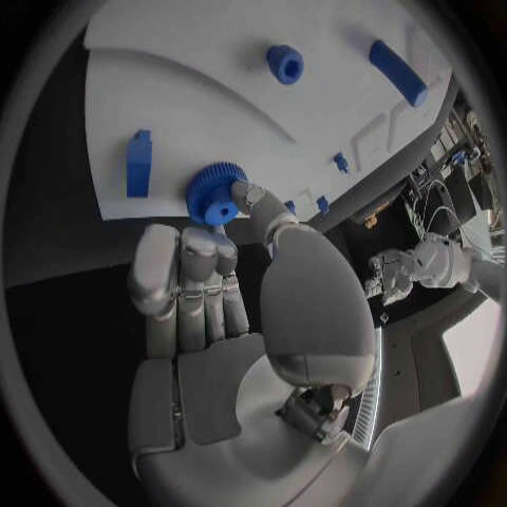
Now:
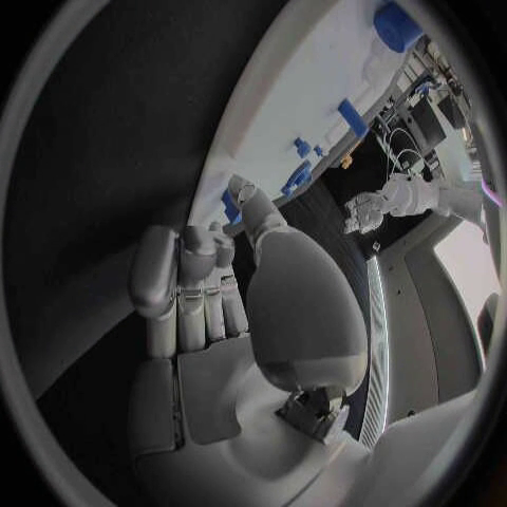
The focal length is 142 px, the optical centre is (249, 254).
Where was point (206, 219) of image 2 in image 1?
hidden
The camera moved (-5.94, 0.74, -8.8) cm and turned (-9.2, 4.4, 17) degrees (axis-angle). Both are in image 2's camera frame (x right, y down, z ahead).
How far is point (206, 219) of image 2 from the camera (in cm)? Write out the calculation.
Match in image 1: hidden, so can't triangulate
Depth by eye ≈ 15.4 cm
